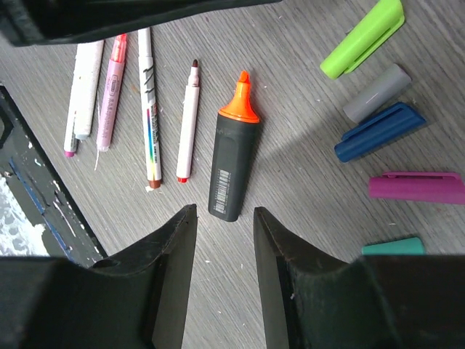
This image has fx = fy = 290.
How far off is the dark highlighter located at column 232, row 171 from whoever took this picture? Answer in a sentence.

Its depth is about 18.3 centimetres.

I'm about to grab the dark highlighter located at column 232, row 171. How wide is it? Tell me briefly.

2.6 centimetres, roughly.

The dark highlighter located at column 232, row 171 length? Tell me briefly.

Estimated 9.9 centimetres.

